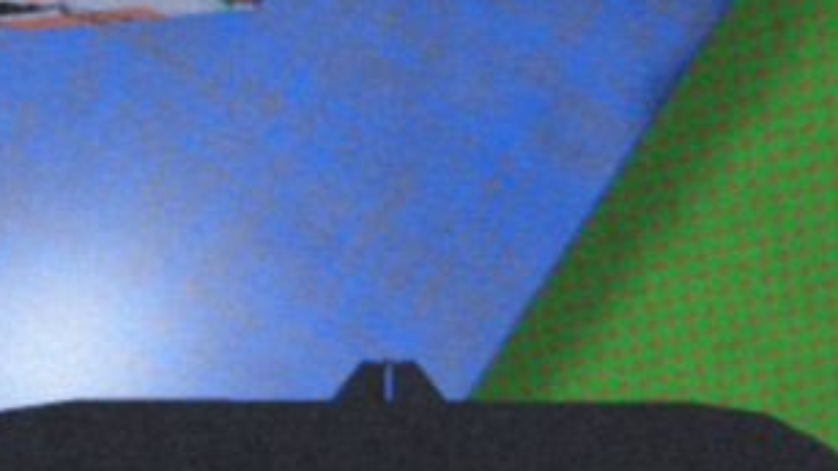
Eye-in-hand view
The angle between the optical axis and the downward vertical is 9°.
